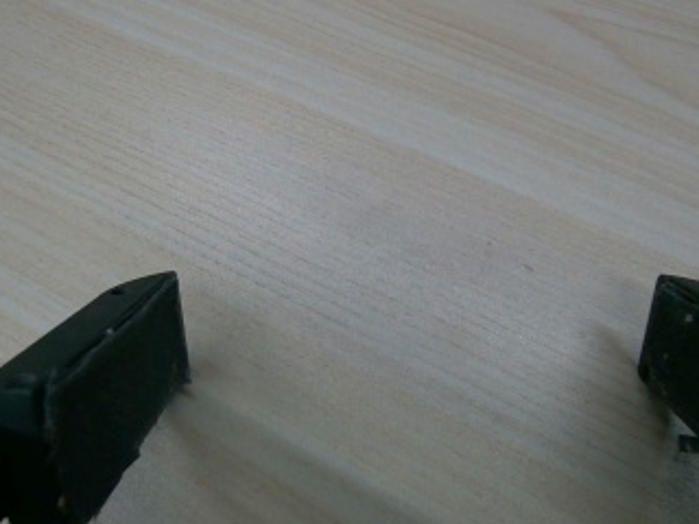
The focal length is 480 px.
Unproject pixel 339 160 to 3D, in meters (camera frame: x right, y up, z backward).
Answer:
(-0.002, 0.026, -0.122)

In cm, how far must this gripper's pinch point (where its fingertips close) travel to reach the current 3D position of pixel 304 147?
4.6

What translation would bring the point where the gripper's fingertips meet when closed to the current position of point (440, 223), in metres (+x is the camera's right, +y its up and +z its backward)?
(0.008, 0.016, 0.000)

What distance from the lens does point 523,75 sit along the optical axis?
5.23 inches

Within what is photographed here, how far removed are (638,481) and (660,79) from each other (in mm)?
109

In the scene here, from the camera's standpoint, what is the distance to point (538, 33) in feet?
0.461

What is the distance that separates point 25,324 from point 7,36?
99 millimetres

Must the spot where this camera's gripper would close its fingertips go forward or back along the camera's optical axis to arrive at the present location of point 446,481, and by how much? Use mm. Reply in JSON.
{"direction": "back", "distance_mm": 24}

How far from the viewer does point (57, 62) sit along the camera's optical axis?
0.468 ft

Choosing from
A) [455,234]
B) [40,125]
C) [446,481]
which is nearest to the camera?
[446,481]

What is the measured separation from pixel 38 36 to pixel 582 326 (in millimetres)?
173

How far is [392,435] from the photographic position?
0.301 ft

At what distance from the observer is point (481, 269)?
0.349 feet

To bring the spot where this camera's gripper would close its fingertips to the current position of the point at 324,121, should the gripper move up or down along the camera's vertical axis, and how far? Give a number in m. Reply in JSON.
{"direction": "up", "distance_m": 0.044}

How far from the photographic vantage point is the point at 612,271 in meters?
0.104

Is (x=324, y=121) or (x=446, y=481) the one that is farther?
(x=324, y=121)

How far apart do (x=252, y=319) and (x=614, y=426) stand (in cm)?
7.6

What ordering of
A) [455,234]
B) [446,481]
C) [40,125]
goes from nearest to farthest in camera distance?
[446,481] < [455,234] < [40,125]

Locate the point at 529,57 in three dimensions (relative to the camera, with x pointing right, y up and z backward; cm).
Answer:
(5.3, 6.0, -13.6)

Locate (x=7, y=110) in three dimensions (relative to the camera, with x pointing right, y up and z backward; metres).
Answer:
(-0.094, 0.042, -0.134)

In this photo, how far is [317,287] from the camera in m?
0.106

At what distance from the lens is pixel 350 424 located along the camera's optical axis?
3.66 inches

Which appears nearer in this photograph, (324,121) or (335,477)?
(335,477)

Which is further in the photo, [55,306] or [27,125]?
[27,125]

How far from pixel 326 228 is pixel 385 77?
52 millimetres

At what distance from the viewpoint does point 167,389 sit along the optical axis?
8.0cm

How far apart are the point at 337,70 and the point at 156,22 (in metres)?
0.061
